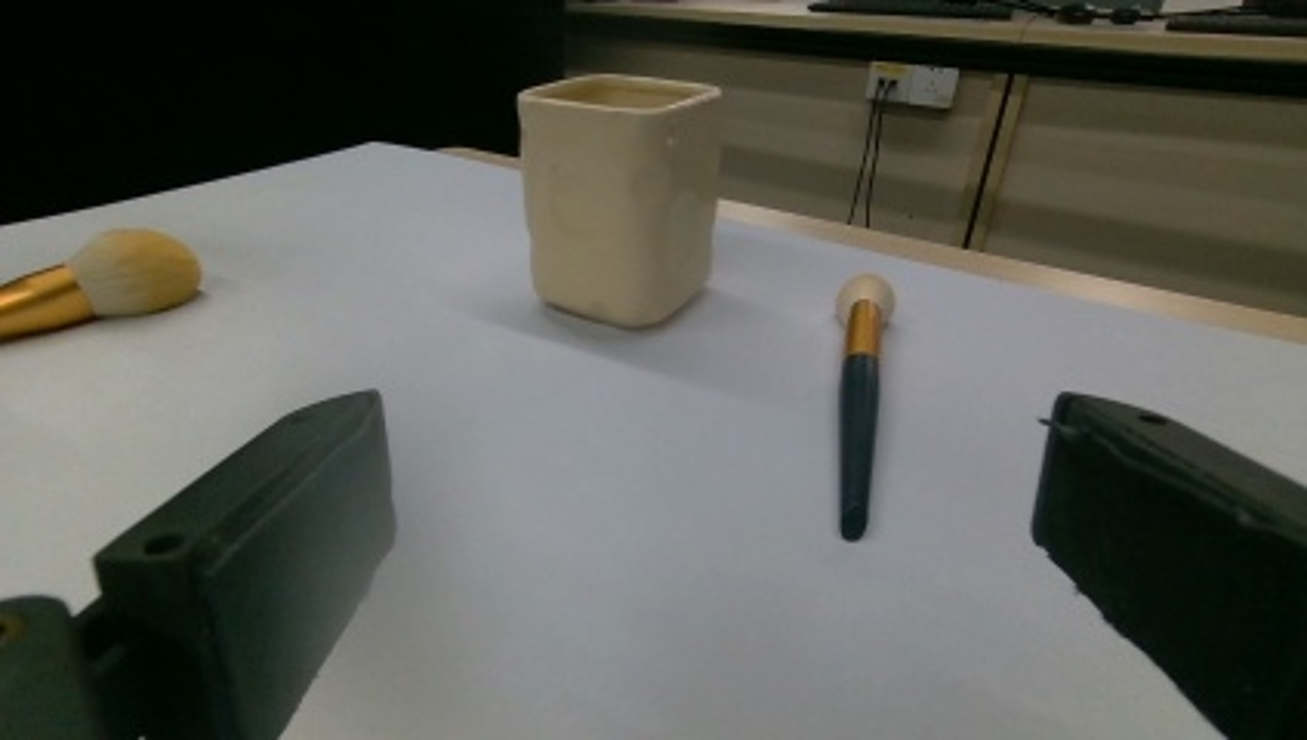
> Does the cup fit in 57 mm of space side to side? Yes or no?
No
